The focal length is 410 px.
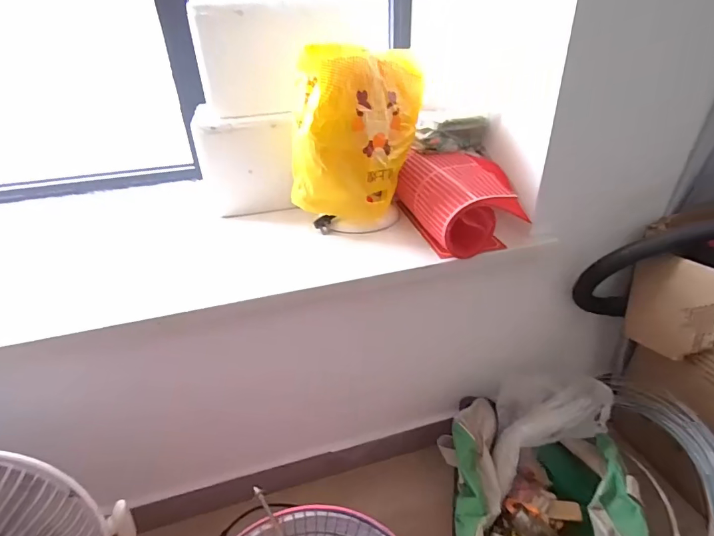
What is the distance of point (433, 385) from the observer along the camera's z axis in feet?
3.347

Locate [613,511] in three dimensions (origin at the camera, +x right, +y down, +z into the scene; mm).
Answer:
(437, 414, 692)

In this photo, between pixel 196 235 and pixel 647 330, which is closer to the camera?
pixel 647 330

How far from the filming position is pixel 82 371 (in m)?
0.640

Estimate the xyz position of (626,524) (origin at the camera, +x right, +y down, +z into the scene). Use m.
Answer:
(0.445, 0.423, 0.670)

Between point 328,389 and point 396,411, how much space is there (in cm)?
18.3

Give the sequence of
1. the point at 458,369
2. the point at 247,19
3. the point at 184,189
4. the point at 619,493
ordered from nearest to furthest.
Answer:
1. the point at 619,493
2. the point at 247,19
3. the point at 458,369
4. the point at 184,189

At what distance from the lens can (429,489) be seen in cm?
94.2

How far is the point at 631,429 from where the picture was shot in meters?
1.009

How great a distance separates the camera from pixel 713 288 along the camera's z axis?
68.9 centimetres

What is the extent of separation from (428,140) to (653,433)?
0.865m

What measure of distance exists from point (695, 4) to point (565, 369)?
0.777m

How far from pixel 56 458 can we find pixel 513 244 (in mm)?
884

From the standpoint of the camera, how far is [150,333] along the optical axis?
0.701 m

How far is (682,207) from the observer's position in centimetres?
87.1

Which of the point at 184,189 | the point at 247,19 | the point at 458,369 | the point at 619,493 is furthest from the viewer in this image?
the point at 184,189

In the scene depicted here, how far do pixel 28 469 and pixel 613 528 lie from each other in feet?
2.893

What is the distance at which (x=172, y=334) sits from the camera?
733 mm

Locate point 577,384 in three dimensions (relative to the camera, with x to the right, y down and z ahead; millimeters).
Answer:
(431, 227, 793)

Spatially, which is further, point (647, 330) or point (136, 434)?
point (647, 330)

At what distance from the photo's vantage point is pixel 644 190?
87.5cm

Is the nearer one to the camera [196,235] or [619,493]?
[619,493]

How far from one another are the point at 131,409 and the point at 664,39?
1.180m
